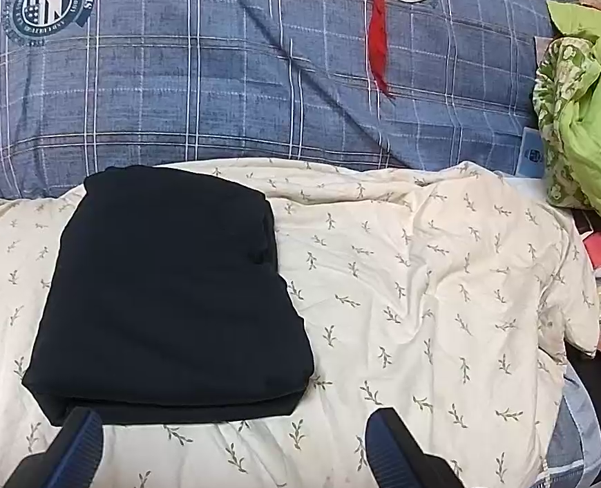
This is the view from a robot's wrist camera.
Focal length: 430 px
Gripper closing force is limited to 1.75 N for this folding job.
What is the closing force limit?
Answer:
1.75 N
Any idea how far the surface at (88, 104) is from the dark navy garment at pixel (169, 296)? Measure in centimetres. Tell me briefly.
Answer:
41.0 centimeters
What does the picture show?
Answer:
A folded black cloth item lies on a cream fabric with a leafy sprig print, with blue plaid fabric behind it and two gripper fingers at the bottom edge.
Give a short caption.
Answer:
Folded dark fabric on a sprig-print cloth
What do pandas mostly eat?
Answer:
Bamboo
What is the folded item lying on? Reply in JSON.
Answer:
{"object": "folded black cloth", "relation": "on", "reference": "cream leaf-print fabric"}
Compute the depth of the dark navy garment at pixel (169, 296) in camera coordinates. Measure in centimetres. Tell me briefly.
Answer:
Approximately 34.4 centimeters.
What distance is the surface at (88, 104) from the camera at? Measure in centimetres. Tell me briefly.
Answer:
Maybe 57.6 centimeters.
